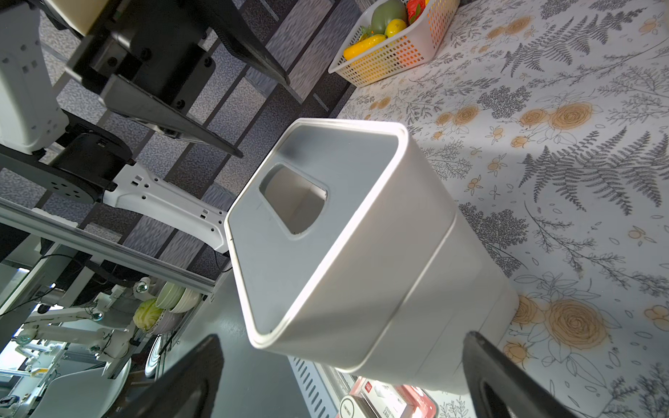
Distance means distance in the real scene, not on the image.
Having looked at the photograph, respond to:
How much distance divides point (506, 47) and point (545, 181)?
276mm

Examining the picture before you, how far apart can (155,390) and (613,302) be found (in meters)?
0.320

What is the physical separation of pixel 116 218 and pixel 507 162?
92.0cm

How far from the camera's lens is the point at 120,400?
1030mm

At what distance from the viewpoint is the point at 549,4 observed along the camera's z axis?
1.311ft

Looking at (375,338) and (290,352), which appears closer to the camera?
(290,352)

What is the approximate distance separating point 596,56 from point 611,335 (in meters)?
0.323

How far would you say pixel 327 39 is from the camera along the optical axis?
80.3 cm

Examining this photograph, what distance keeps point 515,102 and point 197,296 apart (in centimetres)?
97.4

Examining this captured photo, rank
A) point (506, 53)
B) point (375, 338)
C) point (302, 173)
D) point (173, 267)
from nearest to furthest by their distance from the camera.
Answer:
point (375, 338)
point (302, 173)
point (506, 53)
point (173, 267)

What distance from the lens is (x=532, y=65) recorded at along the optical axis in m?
0.367

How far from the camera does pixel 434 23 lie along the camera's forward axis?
0.540 meters

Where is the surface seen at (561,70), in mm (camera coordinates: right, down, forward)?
(318, -181, 331)

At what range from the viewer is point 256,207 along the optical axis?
202 millimetres

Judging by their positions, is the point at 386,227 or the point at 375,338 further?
the point at 375,338

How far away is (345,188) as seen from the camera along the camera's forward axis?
0.133 m

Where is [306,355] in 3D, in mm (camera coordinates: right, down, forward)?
(-14, 70, 126)

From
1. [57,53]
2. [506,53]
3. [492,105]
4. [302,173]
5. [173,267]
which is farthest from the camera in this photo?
[173,267]

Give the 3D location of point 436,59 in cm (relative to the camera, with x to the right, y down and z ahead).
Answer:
(23.2, -31.5, 54.5)

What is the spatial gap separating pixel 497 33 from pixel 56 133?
2.361 feet

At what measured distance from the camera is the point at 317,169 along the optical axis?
164mm

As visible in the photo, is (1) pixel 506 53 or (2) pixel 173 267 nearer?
(1) pixel 506 53

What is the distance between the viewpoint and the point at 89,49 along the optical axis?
150mm
